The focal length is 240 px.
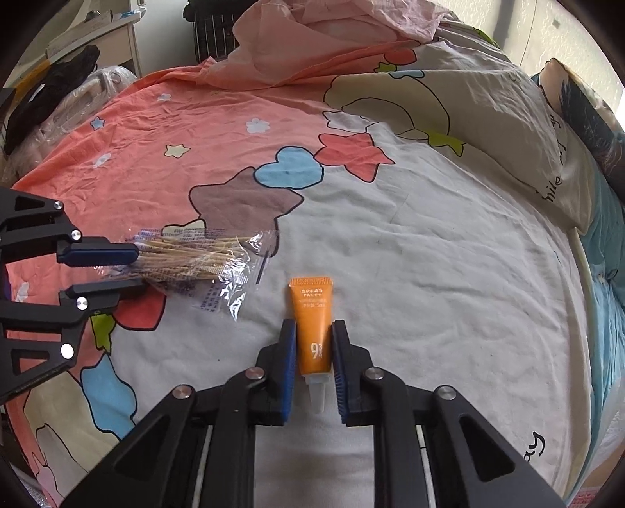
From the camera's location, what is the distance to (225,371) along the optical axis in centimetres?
11.3

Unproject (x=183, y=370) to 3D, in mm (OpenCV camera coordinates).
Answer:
(-72, 57, 110)

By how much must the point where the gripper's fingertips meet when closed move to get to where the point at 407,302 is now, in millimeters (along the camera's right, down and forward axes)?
(57, -15, 10)

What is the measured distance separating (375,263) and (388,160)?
0.406 ft

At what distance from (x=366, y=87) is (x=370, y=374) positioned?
342mm

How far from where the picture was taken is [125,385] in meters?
0.100

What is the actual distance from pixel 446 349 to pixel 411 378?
3.0cm

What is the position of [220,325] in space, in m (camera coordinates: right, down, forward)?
(-0.052, 0.033, 0.126)

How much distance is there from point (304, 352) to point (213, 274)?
0.239 ft

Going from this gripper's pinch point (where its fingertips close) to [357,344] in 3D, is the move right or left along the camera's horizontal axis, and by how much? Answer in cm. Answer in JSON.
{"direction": "right", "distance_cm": 2.3}

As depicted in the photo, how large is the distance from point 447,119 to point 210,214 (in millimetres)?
308

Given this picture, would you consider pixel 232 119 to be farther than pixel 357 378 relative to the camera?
Yes

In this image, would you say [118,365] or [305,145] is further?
[305,145]

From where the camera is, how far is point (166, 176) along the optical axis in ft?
0.616

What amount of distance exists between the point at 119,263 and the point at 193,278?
2.17 inches

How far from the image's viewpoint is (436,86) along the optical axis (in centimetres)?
20.8

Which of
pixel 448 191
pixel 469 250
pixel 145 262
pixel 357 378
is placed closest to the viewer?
pixel 357 378

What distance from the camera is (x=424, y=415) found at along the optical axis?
63 millimetres

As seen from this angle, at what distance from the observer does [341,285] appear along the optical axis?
0.143 meters

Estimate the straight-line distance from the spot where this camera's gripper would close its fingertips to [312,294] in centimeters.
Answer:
2.2

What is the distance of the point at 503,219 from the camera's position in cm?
18.8

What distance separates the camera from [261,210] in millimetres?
169

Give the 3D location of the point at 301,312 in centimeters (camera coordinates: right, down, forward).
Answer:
(-0.6, 2.4, 12.4)

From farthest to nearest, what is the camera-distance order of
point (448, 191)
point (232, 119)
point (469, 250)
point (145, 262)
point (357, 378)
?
point (232, 119), point (448, 191), point (469, 250), point (145, 262), point (357, 378)

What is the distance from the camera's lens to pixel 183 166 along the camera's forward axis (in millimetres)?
196

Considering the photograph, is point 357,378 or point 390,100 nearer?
point 357,378

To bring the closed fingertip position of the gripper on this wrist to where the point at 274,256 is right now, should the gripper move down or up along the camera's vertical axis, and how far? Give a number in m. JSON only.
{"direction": "up", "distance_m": 0.044}
